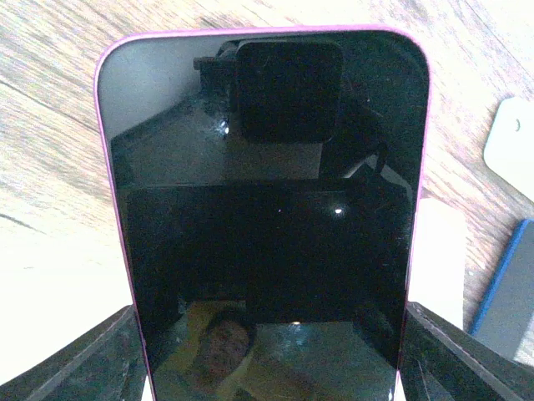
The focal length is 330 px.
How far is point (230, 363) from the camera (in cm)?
8.5
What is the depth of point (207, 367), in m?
0.085
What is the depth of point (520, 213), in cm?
34.6
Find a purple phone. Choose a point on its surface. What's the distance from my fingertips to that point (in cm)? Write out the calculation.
Where the fingertips would meet: pixel (272, 322), depth ≈ 9.5 cm
Purple phone: pixel (264, 148), depth ≈ 7.1 cm
Forward = object depth - fingertip depth = 7.1 - 9.5 = -2.4 cm
Right of the fingertips ≈ -0.2 cm
Down from the fingertips ≈ -4.7 cm
Straight-line distance = √(forward² + right² + down²) = √((-2.4)² + (-0.2)² + (-4.7)²) = 5.3 cm
